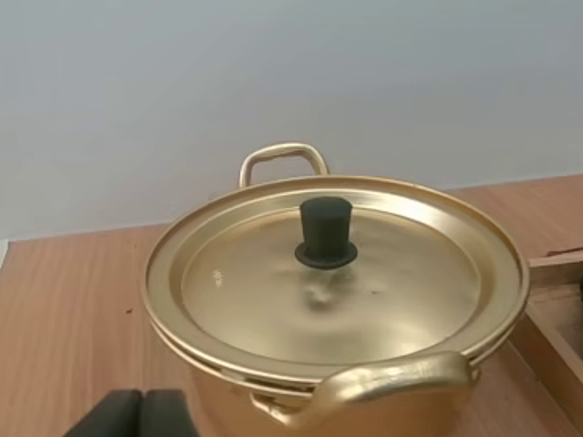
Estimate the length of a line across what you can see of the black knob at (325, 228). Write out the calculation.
True size ≈ 3.2 cm
Edge pixels: (325, 197), (325, 269)
Apparent size = 269 − 197 = 72 px
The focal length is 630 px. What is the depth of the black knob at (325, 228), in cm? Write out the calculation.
Distance = focal length × true size / apparent size = 630 × 3.2 / 72 = 28.0 cm
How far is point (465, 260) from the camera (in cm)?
28.5
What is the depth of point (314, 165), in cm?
37.1
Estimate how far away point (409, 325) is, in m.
0.245
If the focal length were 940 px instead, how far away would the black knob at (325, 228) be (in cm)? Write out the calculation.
Distance = focal length × true size / apparent size = 940 × 3.2 / 72 = 41.8 cm
